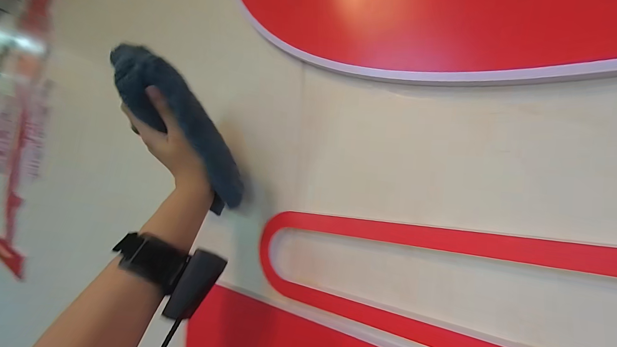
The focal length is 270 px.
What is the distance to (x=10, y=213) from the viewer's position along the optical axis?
1.096 meters

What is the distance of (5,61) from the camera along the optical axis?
161.7 centimetres

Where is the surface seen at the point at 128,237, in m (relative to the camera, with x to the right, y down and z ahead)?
(-0.172, 0.062, 0.257)

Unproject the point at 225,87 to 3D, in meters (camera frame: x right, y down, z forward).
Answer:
(-0.468, -0.488, 1.518)

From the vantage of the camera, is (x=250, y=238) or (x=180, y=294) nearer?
(x=180, y=294)

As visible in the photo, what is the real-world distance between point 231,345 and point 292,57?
382 mm

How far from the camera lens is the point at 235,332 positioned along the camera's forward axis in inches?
13.99

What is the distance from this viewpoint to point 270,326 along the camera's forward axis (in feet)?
1.114

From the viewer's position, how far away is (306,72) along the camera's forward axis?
338 mm

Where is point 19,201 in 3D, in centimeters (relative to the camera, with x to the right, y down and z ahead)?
(-119.7, 11.7, 111.1)

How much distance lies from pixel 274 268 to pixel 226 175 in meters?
0.125

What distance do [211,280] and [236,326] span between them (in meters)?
0.121

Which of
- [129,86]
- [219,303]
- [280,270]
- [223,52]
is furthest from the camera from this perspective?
[223,52]

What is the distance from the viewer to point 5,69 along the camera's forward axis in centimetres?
165.3

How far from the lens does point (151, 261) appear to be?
0.861 feet

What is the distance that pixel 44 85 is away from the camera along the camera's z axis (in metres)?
1.038

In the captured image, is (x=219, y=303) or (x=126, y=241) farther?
(x=219, y=303)

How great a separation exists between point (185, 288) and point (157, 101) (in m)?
0.188

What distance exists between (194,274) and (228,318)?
0.133m

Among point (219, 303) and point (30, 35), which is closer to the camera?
point (219, 303)

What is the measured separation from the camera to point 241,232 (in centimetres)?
38.8

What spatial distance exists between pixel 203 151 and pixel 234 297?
0.207 m

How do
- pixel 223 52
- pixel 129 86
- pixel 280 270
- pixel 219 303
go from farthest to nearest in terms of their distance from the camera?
pixel 223 52 > pixel 219 303 > pixel 280 270 > pixel 129 86
